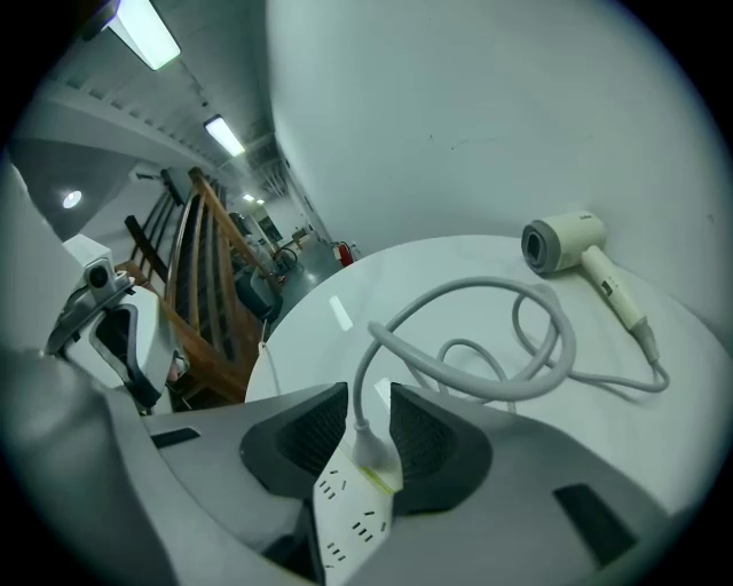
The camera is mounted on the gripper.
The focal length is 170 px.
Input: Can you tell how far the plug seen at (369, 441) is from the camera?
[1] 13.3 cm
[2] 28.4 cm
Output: 1
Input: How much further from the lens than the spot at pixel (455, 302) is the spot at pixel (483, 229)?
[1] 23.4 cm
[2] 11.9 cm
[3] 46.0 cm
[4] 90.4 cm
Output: 2
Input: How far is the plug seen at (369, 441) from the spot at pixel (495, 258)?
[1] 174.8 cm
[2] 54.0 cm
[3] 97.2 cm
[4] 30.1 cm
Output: 4
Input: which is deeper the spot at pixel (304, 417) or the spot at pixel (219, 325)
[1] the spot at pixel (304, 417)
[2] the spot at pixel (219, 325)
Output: 2
